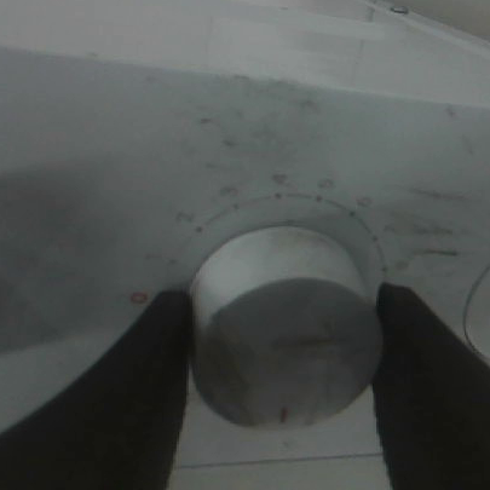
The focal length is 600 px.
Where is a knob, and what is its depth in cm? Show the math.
Position in the image: (286, 333)
Edge pixels: (286, 225), (286, 425)
Span in the image = 425 - 225 = 200 px
Actual span: about 3.8 cm
Distance = focal length * actual span / span in the image = 600 * 3.8 / 200 = 11.4 cm
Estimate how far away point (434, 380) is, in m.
0.08
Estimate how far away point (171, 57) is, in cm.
11.3
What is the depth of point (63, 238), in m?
0.11
